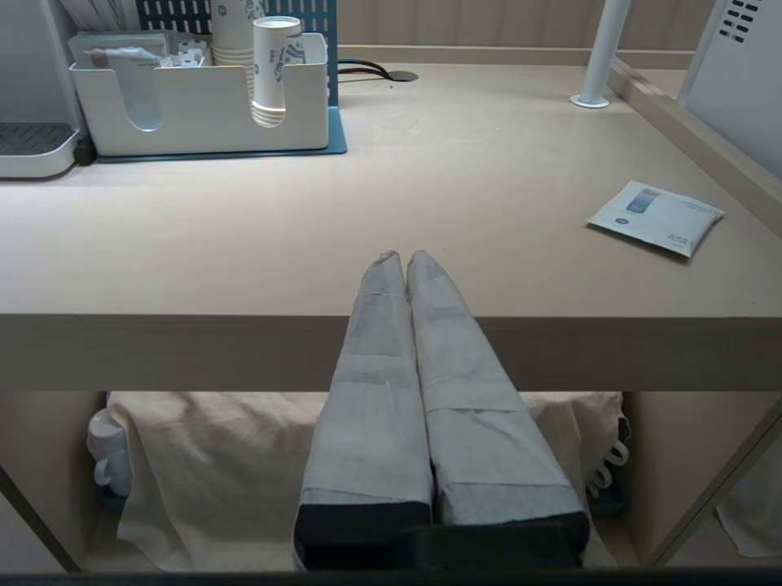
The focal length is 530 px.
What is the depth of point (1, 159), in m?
0.576
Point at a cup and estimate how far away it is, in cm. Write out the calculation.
Position in the image: (277, 29)
Edge pixels: (253, 63), (303, 62)
Apparent span = √((303 - 253)² + (63 - 62)²) = 50 px
Physical span ≈ 5.5 cm
Distance = focal length · physical span / apparent span = 530 · 5.5 / 50 = 58.3 cm
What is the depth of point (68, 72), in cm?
58.2
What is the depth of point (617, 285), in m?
0.456
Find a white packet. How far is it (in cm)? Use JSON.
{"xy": [653, 214], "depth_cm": 53.7}
